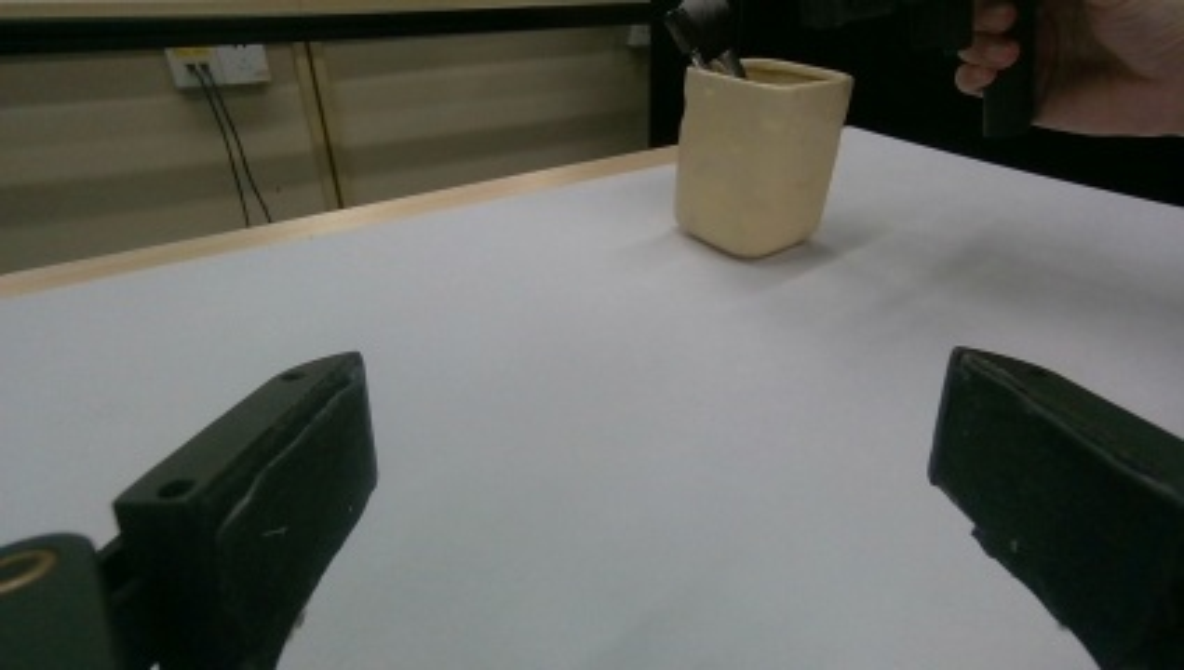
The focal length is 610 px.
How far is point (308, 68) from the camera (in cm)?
130.8
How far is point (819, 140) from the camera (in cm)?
36.4
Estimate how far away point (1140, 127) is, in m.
0.32
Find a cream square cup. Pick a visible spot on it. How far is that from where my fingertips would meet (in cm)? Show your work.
Where the fingertips would meet: at (644, 376), depth ≈ 11.4 cm
Cream square cup: at (763, 121), depth ≈ 34.1 cm
Forward = object depth − fingertip depth = 34.1 − 11.4 = 22.7 cm
Right of the fingertips ≈ 8.7 cm
Down from the fingertips ≈ -12.9 cm
Distance = √(forward² + right² + down²) = √(22.7² + 8.7² + (-12.9)²) = 27.5 cm
